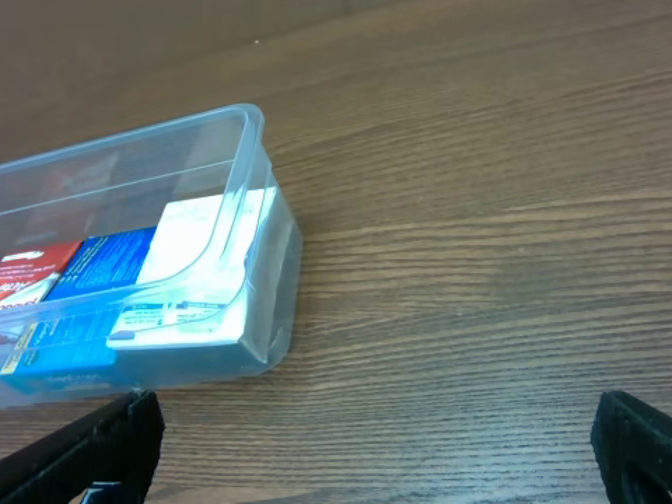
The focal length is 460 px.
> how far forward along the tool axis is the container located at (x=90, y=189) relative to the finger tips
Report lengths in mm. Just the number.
227
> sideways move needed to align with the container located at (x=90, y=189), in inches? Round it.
8 left
